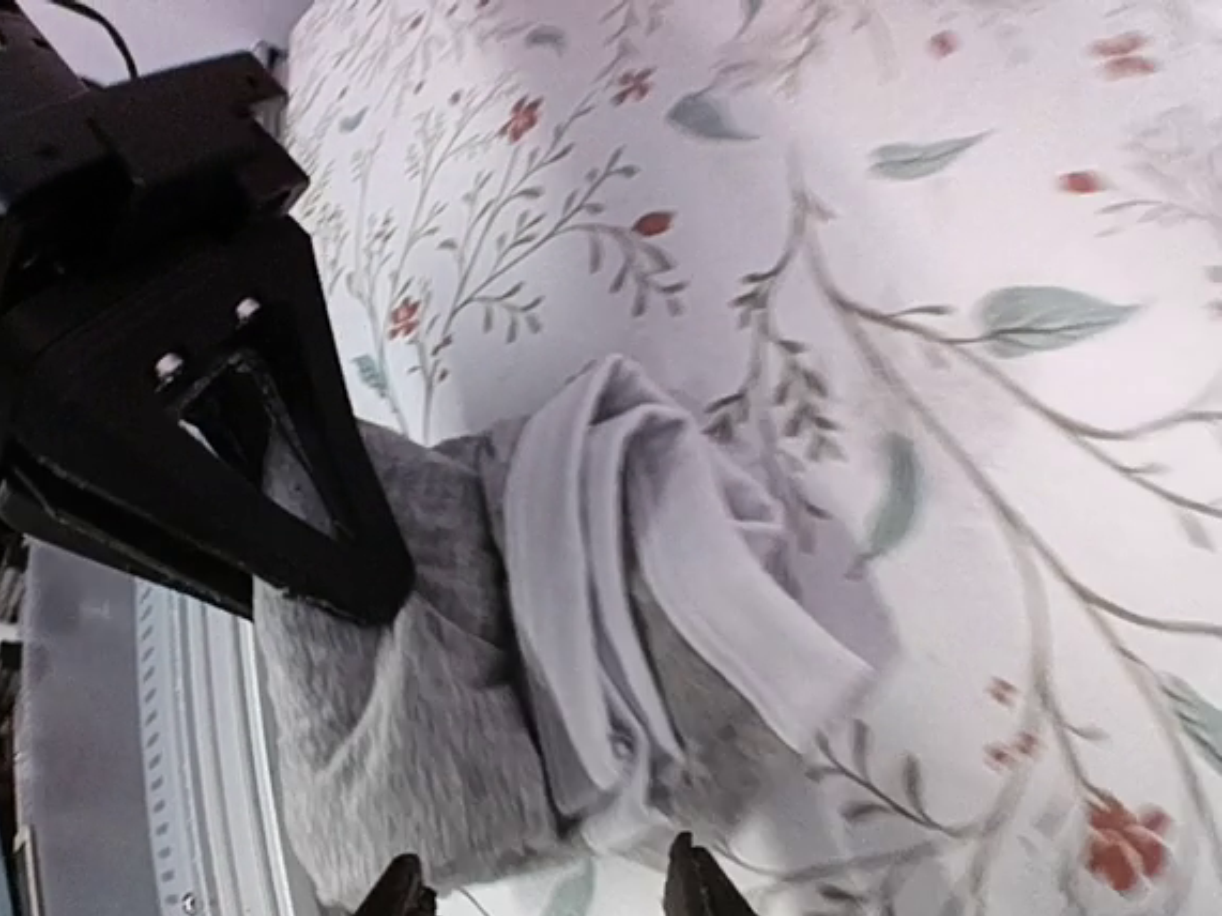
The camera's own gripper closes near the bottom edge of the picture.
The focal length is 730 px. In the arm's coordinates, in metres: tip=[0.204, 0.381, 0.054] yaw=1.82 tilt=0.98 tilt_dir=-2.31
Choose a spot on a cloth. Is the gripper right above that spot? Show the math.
Cloth: at (591, 675)
Spot straight below the gripper: (705, 840)
Gap right in the image ≈ -0.006 m
Gap up in the image ≈ 0.032 m
Image right, in the arm's axes = (cos(yaw), sin(yaw)) = (cos(1.82), sin(1.82)) = (-0.247, 0.969)
Image up, in the arm's axes = (-sin(yaw), cos(yaw)) = (-0.969, -0.247)
Move = gap right × image right + gap up × image up = -0.006 × (-0.247, 0.969) + 0.032 × (-0.969, -0.247) = (-0.030, -0.014) m
New position = tip + move = (0.204, 0.381) + (-0.030, -0.014) = (0.174, 0.367) m
Length of the move = √((-0.030)² + (-0.014)²) = 0.033 m
Lined up (within 0.02 m)? 0.033 ≥ 0.02, so no
